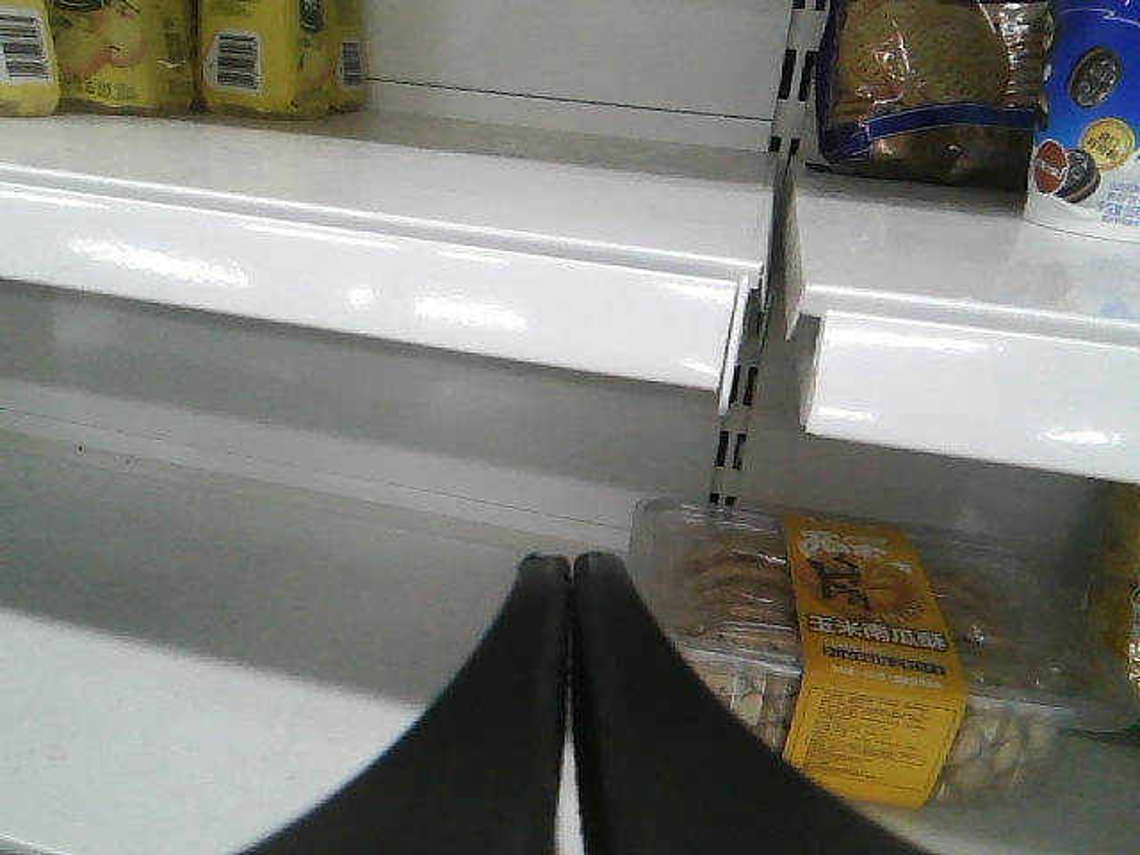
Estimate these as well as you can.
Q: Need the yellow label @ <880, 708>'s length. Reply in plain English.
A: About 0.152 m.
Q: width check, the yellow label @ <880, 708> vs 0.044 m: is it wider
A: yep
Q: Could you estimate how far the yellow label @ <880, 708> is from the camera? Reply in plain English.
A: The yellow label @ <880, 708> sits about 0.407 m away.
